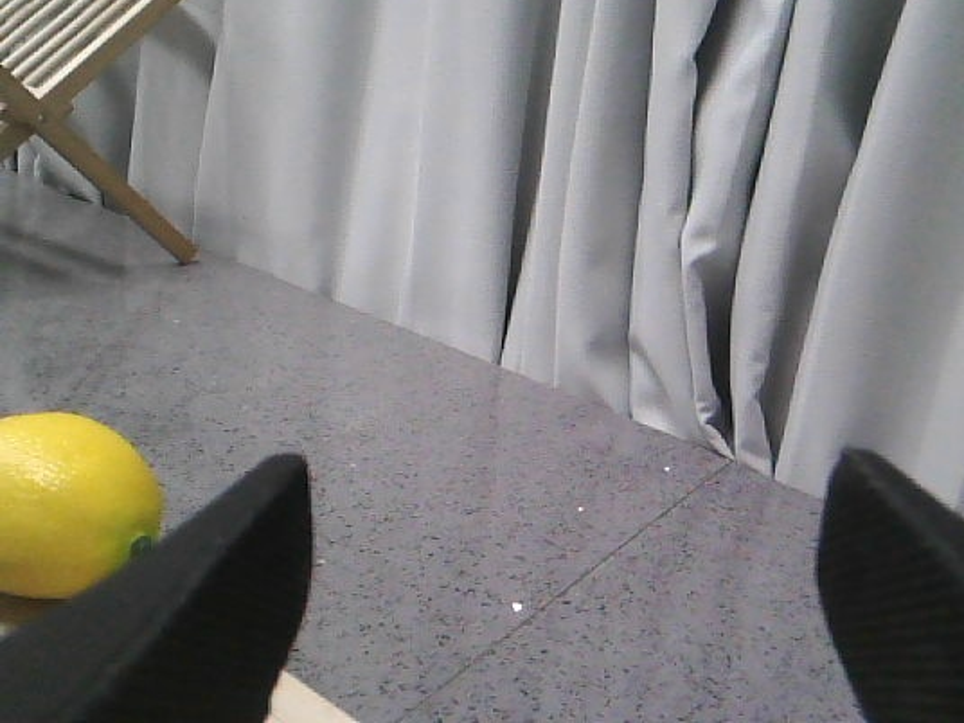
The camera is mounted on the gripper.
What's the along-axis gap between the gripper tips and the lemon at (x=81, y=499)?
0.163 m
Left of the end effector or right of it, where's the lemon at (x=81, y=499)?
left
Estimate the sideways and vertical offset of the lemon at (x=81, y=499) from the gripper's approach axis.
left: 0.170 m, then down: 0.109 m
